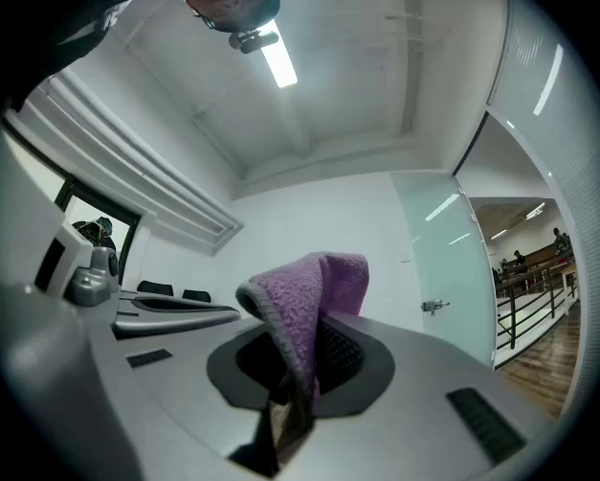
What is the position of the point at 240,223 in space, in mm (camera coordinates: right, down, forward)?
(-792, -223, 1847)

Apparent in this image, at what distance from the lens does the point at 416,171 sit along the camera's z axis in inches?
52.39

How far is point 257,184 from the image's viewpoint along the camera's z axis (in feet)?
7.326

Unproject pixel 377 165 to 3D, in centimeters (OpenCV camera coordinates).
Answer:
(105.0, -102.4, 168.7)

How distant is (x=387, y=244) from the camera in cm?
122.8

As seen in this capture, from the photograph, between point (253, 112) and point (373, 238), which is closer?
point (373, 238)

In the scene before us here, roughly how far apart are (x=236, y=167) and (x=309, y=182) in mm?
1488

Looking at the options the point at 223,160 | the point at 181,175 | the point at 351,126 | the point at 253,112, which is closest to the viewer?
the point at 181,175

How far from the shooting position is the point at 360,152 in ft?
6.028

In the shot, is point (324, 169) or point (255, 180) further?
point (255, 180)

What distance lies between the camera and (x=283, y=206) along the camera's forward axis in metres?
1.756

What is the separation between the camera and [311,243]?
1.476 m

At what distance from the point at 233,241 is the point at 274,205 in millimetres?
725

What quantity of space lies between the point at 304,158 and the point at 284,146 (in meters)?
0.443

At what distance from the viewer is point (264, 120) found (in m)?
1.756

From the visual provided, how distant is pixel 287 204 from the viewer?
5.724 ft

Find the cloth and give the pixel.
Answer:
(314,303)

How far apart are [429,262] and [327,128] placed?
7.532ft
